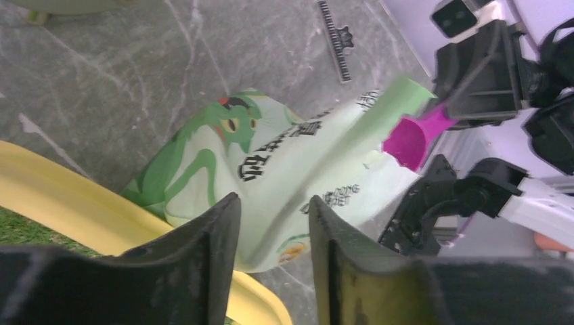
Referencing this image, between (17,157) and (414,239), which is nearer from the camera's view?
(17,157)

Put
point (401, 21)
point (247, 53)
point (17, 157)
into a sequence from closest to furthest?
point (17, 157), point (247, 53), point (401, 21)

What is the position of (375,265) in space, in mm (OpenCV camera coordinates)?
(19, 22, 62)

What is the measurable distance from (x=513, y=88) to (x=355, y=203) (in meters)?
0.216

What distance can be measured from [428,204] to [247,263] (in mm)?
446

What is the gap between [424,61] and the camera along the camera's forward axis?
0.673m

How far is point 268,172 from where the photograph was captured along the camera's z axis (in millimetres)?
211

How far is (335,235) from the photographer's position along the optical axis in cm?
9.3

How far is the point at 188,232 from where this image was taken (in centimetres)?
9.5

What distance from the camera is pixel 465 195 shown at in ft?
1.500

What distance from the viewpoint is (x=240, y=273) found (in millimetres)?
276

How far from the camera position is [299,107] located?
44.8 cm

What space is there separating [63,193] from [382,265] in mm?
205

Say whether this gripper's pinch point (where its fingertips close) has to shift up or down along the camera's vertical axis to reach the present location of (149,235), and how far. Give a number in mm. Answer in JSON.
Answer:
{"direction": "down", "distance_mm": 37}

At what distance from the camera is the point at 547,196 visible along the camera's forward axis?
0.404 m

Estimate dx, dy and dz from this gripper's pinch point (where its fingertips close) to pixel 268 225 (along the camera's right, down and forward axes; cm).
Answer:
(-0.5, 2.2, 3.8)

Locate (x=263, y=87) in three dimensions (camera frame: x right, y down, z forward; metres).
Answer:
(-0.033, -0.111, 0.424)

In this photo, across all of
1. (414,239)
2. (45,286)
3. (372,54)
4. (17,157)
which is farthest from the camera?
(372,54)

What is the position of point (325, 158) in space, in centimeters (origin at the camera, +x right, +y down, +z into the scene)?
(2.8, -0.4, 20.8)

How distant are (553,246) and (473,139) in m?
0.359

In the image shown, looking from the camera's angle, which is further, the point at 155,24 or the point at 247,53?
the point at 247,53

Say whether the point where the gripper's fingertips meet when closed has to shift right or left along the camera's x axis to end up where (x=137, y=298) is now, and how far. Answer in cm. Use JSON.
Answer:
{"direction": "left", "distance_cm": 2.4}

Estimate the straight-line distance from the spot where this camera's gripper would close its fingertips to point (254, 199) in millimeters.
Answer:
53

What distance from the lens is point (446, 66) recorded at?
33.4 cm

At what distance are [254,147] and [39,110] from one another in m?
0.222

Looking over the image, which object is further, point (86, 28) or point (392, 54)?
point (392, 54)

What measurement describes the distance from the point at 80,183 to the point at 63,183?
0.42 inches
